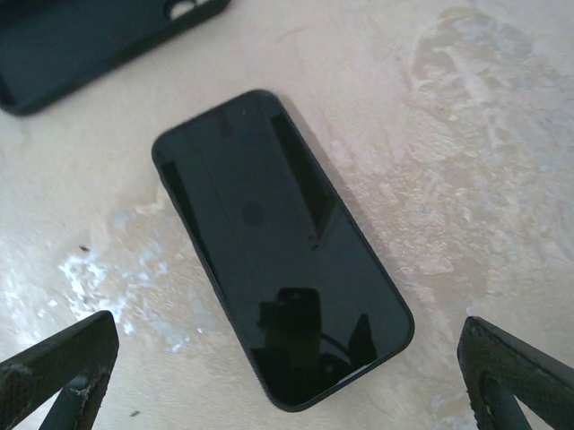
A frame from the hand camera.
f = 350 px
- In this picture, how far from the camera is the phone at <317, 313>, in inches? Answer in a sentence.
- From where the picture was taken, the phone at <317, 313> is about 6.4 in away.
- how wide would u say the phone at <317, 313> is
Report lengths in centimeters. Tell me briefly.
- The breadth of the phone at <317, 313> is about 7.4 cm.
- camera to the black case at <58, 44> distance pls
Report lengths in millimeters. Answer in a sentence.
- The distance from the camera to the black case at <58, 44> is 205 mm.
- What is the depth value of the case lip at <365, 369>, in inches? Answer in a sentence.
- From the lens, the case lip at <365, 369> is about 6.1 in away.
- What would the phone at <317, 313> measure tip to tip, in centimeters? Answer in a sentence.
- Measured along its longest side, the phone at <317, 313> is about 15.0 cm.
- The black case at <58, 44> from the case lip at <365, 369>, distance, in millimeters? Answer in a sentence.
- The estimated distance from the case lip at <365, 369> to the black case at <58, 44> is 243 mm.
